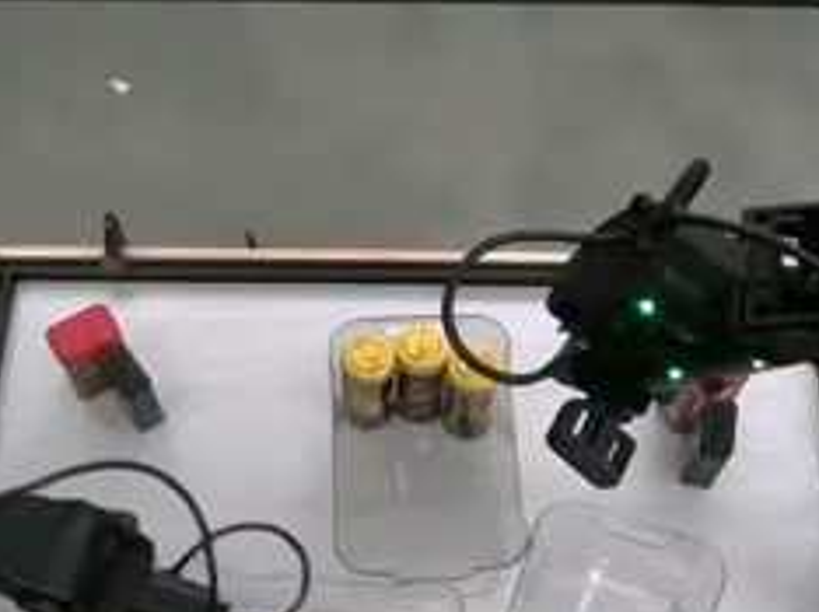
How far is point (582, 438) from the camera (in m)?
0.67
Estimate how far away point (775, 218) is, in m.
0.60
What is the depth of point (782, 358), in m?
0.61
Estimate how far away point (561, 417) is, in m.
0.68
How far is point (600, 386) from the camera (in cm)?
70.0
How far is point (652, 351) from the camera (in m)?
0.67
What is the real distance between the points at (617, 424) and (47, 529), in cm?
36.8
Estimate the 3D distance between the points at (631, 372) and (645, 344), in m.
0.03
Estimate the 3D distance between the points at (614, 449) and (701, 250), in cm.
15.6
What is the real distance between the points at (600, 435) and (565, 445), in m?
0.02
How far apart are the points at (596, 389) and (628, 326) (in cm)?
5.1
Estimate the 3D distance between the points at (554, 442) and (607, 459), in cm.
3.5
